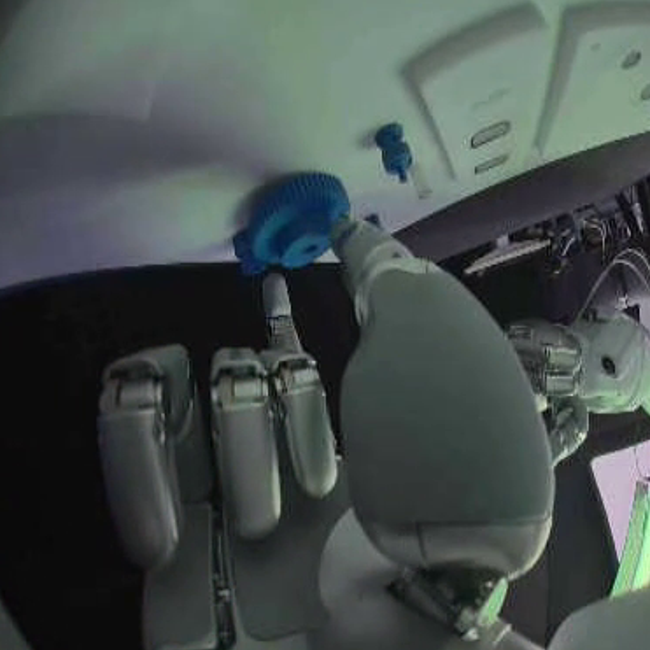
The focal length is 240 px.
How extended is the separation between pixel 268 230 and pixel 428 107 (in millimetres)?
92

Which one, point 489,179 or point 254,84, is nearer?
point 254,84

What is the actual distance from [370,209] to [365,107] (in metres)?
0.100

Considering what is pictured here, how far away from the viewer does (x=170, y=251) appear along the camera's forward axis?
134 millimetres

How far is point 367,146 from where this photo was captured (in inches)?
4.01

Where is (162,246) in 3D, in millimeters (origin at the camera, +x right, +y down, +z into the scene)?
(-101, -39, 123)

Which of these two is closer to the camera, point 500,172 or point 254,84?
point 254,84

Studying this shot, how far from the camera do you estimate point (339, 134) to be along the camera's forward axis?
9.0cm

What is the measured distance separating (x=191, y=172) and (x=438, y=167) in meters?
0.143

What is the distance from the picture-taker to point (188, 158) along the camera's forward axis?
0.242ft

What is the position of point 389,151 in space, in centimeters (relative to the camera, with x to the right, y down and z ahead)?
(2.9, -6.4, 9.4)

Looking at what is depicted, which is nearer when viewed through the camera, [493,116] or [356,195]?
[493,116]

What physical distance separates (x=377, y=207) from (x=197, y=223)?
0.131 metres

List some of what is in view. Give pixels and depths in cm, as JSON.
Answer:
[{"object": "small blue peg", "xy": [391, 148], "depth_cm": 9.4}, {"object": "blue gear", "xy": [291, 221], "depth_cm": 12.3}]

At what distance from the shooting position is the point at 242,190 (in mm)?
107

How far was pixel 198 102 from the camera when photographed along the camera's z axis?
2.14 inches

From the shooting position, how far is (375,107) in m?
0.078

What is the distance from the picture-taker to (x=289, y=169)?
104 mm
